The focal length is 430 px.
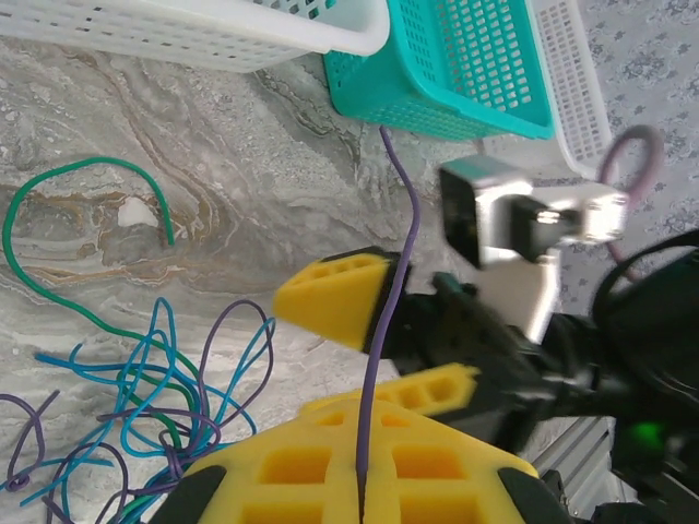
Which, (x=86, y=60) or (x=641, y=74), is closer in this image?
(x=86, y=60)

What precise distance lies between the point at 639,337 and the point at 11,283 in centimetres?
28.8

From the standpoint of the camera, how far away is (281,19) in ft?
0.667

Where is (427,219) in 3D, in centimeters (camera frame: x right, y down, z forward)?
(7.4, -4.4, 44.0)

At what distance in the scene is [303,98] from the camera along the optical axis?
0.351 metres

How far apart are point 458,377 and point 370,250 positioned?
11.1 centimetres

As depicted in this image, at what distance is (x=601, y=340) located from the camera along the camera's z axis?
0.696 feet

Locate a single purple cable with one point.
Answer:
(413,229)

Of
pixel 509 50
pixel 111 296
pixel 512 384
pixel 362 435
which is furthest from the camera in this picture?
pixel 509 50

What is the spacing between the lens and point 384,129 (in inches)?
16.10

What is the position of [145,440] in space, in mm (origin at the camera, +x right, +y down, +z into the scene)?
(-110, 93, 223)

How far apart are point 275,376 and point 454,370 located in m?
0.160

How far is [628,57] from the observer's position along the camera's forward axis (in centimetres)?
61.8

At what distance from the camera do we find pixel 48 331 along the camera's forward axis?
204 mm

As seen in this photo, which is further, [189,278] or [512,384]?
[189,278]

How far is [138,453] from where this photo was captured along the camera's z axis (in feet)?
0.712

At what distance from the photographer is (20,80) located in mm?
216

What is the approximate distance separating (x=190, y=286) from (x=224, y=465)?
0.685ft
